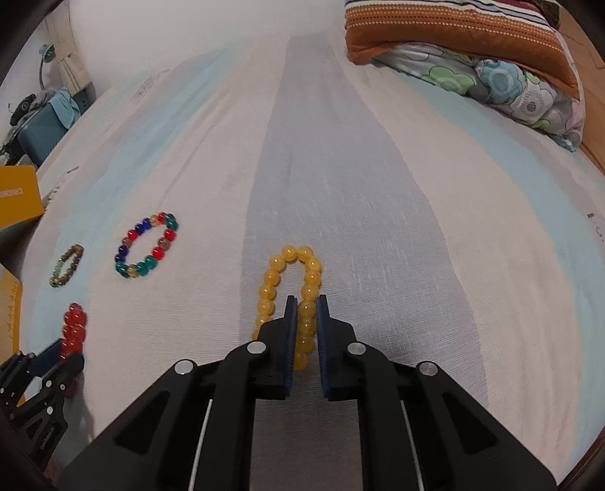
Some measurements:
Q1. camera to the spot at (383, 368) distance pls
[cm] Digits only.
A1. 6

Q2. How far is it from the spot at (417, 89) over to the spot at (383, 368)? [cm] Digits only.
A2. 54

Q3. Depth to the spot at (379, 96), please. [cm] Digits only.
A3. 33

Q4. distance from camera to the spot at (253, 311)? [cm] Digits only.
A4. 13

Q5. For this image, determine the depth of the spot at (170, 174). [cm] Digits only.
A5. 22

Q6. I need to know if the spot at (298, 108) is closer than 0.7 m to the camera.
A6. yes

